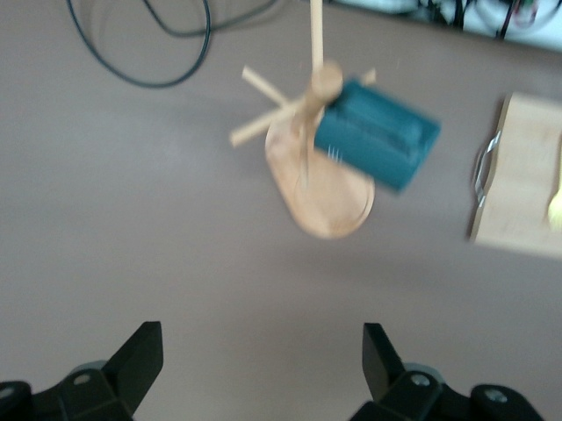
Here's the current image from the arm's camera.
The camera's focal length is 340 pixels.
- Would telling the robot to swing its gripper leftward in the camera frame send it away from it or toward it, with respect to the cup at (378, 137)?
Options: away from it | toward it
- away from it
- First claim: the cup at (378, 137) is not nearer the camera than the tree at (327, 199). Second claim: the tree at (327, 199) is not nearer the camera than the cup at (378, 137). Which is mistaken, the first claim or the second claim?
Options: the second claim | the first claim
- the first claim
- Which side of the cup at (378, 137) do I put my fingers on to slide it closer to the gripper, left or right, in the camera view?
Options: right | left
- right
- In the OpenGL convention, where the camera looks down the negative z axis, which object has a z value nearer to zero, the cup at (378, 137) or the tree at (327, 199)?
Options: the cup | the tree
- the cup
